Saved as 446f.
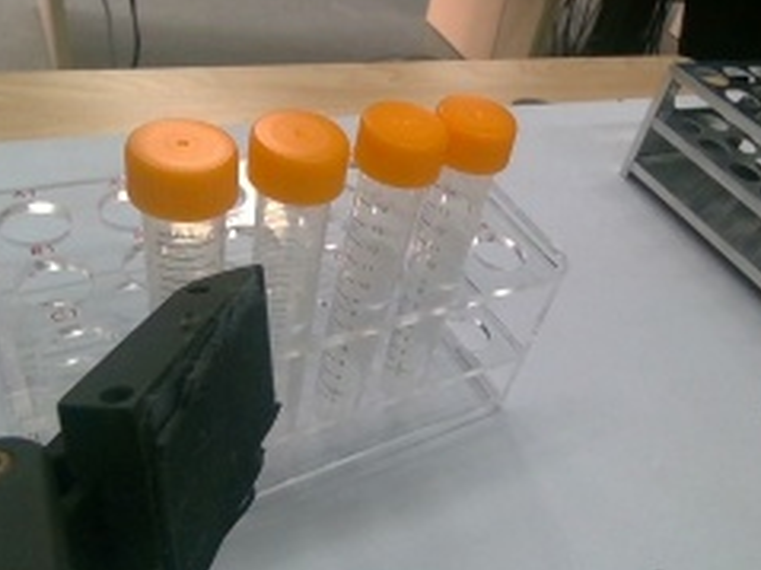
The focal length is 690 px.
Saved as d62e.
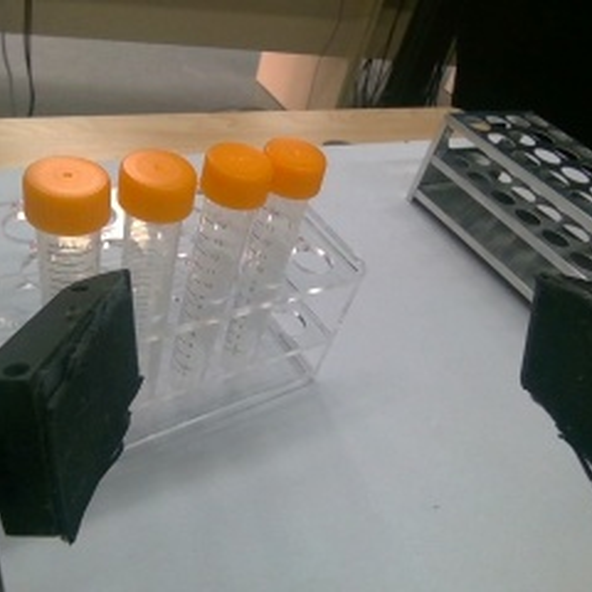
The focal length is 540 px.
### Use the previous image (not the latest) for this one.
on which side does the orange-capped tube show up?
left

